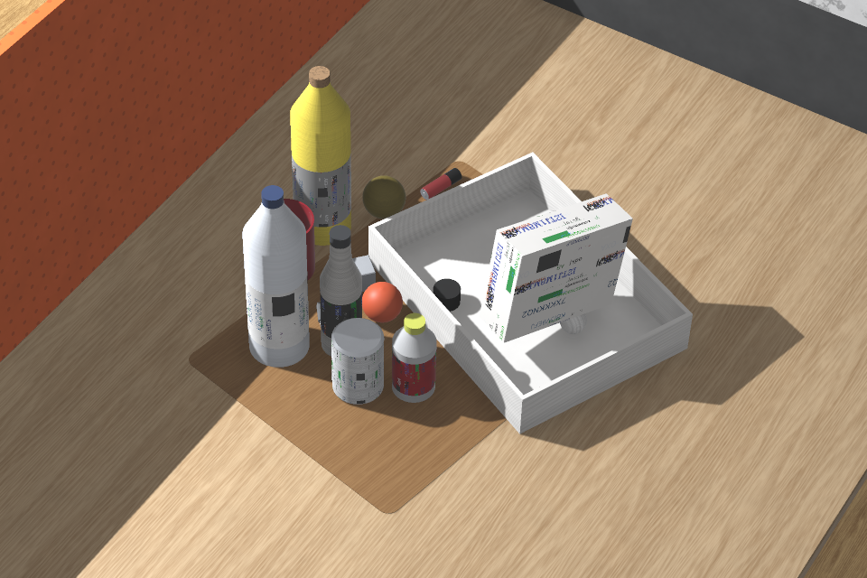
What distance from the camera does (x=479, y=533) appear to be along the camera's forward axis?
3050 millimetres

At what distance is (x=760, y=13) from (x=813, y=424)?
736mm

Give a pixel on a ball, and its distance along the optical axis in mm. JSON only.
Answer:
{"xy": [384, 197], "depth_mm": 3405}

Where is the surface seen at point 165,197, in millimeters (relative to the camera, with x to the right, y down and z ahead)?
(-432, -148, 3619)

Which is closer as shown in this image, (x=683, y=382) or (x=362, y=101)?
(x=683, y=382)

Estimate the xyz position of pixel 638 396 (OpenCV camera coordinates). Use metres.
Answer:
(0.295, 0.155, 3.221)

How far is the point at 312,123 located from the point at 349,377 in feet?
1.240

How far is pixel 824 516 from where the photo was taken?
3.081 m

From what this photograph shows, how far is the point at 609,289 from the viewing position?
3270mm

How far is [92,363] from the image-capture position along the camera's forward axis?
3243mm

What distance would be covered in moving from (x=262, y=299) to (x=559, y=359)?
448 mm

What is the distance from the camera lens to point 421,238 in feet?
11.226

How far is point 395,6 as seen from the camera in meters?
3.800

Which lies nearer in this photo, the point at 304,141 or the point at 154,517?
the point at 154,517

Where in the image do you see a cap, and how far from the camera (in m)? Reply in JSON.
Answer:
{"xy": [448, 293], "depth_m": 3.308}

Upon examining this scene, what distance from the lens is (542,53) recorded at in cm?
372.6

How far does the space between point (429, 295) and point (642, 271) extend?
0.319 m

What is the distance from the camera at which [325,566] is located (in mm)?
3007

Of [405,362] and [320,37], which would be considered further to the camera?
[320,37]
